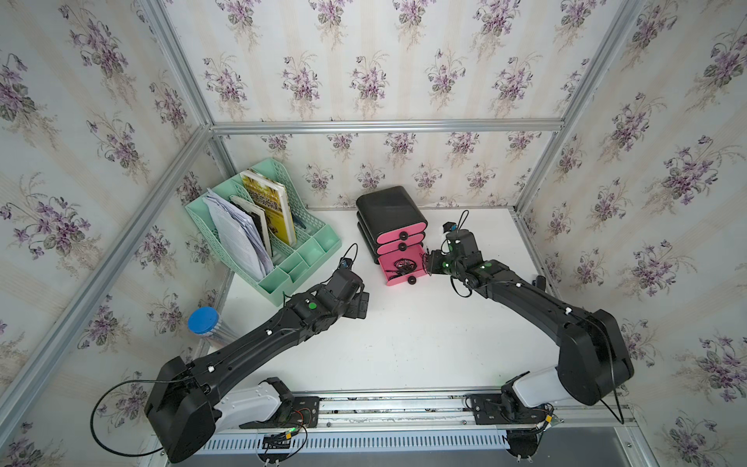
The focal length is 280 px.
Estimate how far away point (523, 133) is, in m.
1.017
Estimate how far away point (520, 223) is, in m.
1.232
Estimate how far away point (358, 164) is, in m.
1.112
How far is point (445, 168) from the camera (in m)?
1.132
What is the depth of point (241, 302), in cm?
100.0
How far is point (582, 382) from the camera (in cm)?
43.7
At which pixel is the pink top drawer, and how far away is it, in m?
(387, 237), 0.930 m
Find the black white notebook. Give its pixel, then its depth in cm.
(258, 215), 92.1 cm
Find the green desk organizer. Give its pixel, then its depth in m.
(262, 226), 0.954 m
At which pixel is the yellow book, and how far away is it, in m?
(273, 196), 0.922 m
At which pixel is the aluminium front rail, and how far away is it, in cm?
(424, 427), 73.2 cm
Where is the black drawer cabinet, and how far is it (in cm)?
(380, 211), 99.7 cm
